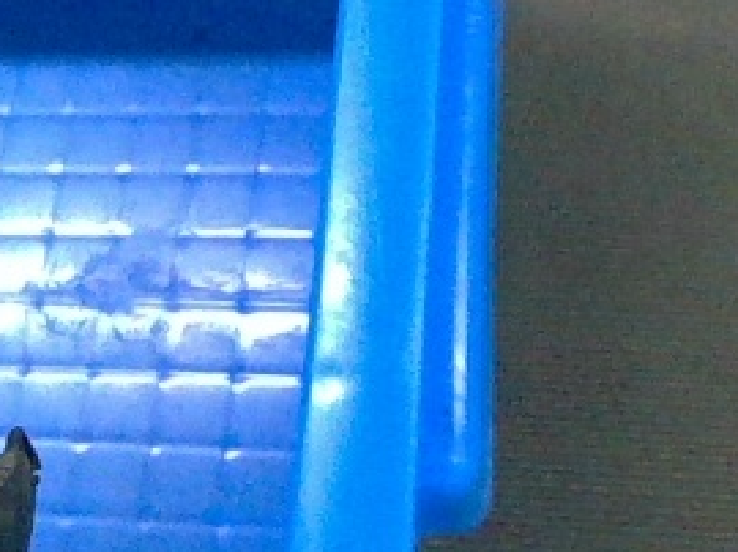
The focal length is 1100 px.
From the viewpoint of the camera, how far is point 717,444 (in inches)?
11.98

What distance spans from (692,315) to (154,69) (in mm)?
183

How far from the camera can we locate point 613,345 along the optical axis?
1.046ft

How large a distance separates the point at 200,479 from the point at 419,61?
185 mm

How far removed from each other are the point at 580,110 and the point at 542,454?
116 millimetres

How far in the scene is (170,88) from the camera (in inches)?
13.58

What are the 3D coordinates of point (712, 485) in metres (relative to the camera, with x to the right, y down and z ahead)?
(0.093, 0.057, 0.299)

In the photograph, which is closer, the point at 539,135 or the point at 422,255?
the point at 422,255

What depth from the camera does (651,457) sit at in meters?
0.304

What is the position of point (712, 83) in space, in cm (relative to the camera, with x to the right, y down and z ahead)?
(11.2, -6.3, 35.6)

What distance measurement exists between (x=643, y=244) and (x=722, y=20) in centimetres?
9.2

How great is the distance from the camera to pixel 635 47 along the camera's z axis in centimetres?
36.5

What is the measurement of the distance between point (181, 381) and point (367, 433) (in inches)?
7.69

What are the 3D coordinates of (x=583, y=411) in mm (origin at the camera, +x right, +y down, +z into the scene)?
(60, 38, 311)

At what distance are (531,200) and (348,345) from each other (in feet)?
0.736

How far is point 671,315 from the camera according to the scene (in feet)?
1.055

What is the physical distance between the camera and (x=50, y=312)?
321 millimetres

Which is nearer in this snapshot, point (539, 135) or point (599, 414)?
point (599, 414)

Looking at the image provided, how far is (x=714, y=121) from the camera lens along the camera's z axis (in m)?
0.350

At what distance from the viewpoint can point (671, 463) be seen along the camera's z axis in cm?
30.3

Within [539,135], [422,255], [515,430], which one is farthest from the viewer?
[539,135]

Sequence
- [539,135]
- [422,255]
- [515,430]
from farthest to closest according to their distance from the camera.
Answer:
[539,135] > [515,430] > [422,255]

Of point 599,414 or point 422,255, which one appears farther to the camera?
point 599,414
